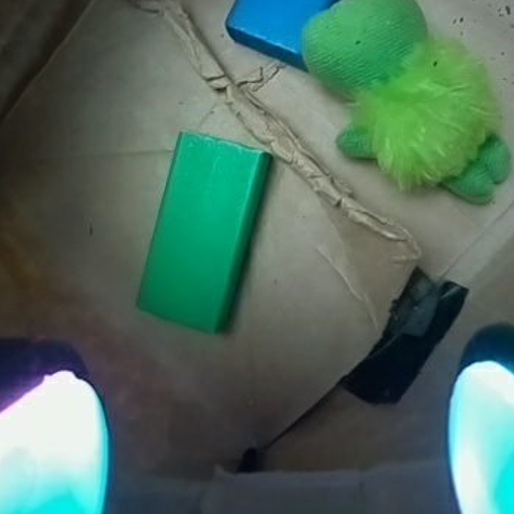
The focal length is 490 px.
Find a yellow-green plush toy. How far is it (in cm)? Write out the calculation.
Position in the image: (425, 116)
Opposite edges: (348, 124), (485, 71)
Size in the image = sqrt((485 - 348)**2 + (124 - 71)**2) = 147 px
True size ~ 4.4 cm
Depth = focal length * true size / size in the image = 490 * 4.4 / 147 = 14.7 cm
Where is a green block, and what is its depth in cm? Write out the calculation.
Position in the image: (218, 175)
Opposite edges: (179, 322), (226, 140)
Size in the image = sqrt((226 - 179)**2 + (322 - 140)**2) = 188 px
True size ~ 6.6 cm
Depth = focal length * true size / size in the image = 490 * 6.6 / 188 = 17.2 cm
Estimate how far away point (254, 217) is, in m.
0.175
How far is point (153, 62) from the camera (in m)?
0.181
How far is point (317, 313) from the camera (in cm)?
17.4
